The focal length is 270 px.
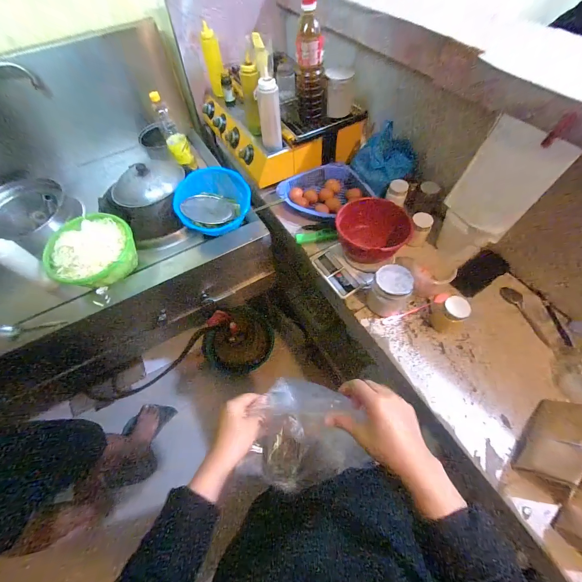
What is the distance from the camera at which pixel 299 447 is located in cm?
51.7

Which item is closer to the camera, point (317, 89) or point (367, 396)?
point (367, 396)

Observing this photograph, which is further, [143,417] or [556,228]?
[143,417]

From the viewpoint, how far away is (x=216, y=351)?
1.323 meters

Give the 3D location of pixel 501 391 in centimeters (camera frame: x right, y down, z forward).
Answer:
(45.3, 21.5, 58.3)

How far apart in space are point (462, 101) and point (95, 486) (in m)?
1.656

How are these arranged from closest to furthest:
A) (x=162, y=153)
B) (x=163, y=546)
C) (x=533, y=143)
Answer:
(x=163, y=546), (x=533, y=143), (x=162, y=153)

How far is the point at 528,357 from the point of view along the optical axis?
625 millimetres

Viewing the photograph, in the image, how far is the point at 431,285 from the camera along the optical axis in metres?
0.687

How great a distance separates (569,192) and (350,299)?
512mm

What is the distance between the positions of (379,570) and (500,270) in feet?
2.205

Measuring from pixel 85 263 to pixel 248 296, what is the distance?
0.673 m

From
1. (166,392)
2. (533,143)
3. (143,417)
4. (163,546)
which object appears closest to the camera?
(163,546)

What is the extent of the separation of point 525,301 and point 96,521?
1.566 m

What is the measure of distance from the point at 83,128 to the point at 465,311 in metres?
1.383

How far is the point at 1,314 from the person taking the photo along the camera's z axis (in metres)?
0.934

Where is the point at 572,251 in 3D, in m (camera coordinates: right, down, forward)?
(0.640, -0.089, 0.617)

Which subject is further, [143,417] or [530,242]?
[143,417]

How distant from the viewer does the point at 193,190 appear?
85.8 cm

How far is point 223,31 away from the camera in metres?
0.950

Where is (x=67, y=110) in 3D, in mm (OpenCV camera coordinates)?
(-781, -630, 948)

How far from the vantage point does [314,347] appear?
1.213m

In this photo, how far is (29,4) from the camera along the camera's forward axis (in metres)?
0.843
